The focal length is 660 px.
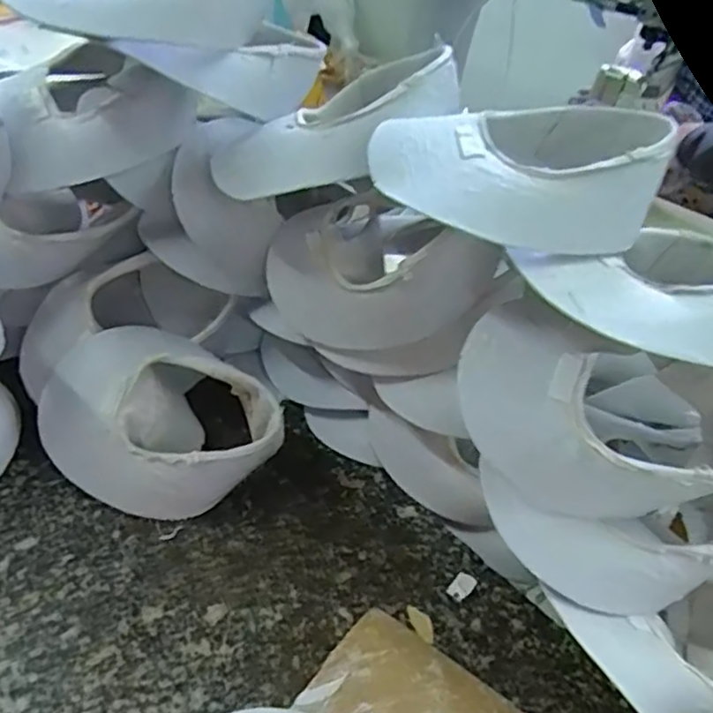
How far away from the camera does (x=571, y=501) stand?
347 mm

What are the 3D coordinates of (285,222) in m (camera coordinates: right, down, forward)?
(-0.050, -0.095, 0.470)

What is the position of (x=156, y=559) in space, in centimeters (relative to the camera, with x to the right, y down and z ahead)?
(-12.2, 12.4, 40.7)

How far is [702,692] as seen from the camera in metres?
0.34

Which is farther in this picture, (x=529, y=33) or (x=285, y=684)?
(x=529, y=33)

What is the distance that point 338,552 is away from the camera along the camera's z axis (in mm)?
421

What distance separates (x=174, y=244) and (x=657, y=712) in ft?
1.34

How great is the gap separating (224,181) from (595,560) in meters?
0.30

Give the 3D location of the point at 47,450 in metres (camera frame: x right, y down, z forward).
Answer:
(-0.210, 0.064, 0.451)

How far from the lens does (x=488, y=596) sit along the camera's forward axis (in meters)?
0.41

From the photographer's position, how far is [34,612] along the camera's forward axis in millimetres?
374

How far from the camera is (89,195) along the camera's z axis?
52.5 cm

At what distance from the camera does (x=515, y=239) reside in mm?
329

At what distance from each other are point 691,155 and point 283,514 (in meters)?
0.62

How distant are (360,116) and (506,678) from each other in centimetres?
32.5

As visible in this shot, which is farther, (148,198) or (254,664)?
(148,198)

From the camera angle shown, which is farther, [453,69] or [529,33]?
[529,33]

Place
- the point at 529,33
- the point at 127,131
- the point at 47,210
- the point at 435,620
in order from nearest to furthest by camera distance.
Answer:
the point at 435,620 < the point at 127,131 < the point at 47,210 < the point at 529,33

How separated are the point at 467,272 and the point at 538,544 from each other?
5.99 inches

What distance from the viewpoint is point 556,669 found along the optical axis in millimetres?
376

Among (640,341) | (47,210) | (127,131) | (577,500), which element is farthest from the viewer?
(47,210)

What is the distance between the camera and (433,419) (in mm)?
429

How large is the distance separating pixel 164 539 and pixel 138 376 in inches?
4.36
